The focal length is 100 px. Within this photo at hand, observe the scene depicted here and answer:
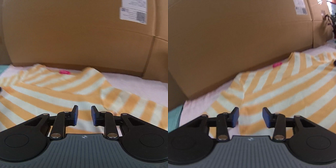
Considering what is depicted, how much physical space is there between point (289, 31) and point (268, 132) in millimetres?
381

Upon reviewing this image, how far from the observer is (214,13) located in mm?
230

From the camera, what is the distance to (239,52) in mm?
329

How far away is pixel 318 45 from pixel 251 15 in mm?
428

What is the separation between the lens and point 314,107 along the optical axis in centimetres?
17.1

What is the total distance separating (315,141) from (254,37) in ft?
1.12

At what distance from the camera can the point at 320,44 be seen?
17.26 inches

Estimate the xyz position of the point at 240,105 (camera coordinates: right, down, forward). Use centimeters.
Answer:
(-3.0, 5.6, 24.9)

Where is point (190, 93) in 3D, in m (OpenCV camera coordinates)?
(-0.252, 0.038, 0.335)

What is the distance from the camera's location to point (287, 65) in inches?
13.19

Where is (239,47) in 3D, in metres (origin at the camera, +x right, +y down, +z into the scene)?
(-0.043, -0.126, 0.320)

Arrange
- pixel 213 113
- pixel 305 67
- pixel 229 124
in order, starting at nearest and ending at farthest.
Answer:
pixel 229 124 → pixel 213 113 → pixel 305 67

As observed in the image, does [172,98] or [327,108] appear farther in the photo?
[172,98]

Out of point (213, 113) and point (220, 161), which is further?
point (213, 113)

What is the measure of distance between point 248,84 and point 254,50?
131 millimetres

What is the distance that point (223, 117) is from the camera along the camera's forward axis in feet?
0.31

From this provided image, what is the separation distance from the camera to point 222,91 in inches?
12.62

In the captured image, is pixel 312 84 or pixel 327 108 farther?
pixel 312 84

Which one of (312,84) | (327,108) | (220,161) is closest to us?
(220,161)

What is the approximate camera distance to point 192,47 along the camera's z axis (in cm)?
25.9

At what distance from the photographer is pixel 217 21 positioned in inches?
9.75

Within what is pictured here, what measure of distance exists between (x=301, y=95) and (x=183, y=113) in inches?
16.20

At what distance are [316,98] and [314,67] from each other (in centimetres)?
14.7
